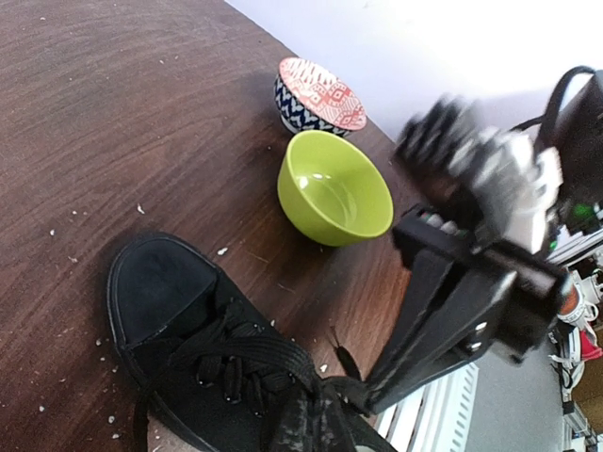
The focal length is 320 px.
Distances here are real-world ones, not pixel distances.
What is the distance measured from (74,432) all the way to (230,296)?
124mm

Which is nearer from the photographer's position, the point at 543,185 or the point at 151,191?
the point at 543,185

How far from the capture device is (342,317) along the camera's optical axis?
26.1 cm

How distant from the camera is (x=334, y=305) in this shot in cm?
26.4

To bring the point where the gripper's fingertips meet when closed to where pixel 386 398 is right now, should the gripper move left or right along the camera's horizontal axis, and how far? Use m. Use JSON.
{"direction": "right", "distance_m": 0.034}

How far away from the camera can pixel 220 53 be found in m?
0.355

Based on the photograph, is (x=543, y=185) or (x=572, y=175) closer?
(x=543, y=185)

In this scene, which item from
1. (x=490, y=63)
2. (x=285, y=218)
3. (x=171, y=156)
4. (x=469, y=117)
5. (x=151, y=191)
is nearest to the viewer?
(x=469, y=117)

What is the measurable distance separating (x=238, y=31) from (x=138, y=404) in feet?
1.613

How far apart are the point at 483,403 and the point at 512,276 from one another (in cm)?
28.4

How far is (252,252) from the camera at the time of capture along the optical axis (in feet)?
0.800

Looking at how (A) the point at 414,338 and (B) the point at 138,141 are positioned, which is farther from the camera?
(B) the point at 138,141

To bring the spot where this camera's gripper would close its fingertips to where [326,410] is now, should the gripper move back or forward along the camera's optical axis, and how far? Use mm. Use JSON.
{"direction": "back", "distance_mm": 17}

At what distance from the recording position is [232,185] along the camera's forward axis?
26.5 cm

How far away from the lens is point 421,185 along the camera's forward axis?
0.101 metres

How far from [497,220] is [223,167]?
0.757ft

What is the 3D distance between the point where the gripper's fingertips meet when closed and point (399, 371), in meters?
0.054

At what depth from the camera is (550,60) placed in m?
0.358

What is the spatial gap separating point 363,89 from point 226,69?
10.71 inches

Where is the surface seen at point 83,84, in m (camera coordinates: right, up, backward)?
(-0.209, 0.140, -0.219)

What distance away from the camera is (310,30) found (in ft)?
1.612

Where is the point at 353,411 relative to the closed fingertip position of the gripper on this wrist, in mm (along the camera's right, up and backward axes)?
(19, -28, -37)

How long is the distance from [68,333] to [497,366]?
1.532 feet

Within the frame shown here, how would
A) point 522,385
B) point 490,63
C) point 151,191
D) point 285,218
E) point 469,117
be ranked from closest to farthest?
point 469,117 < point 151,191 < point 285,218 < point 522,385 < point 490,63

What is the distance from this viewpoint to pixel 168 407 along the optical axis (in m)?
0.132

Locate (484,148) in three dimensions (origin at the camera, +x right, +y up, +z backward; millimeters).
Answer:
(46, 23, -73)

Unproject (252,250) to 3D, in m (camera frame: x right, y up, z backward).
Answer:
(-0.045, -0.011, -0.245)
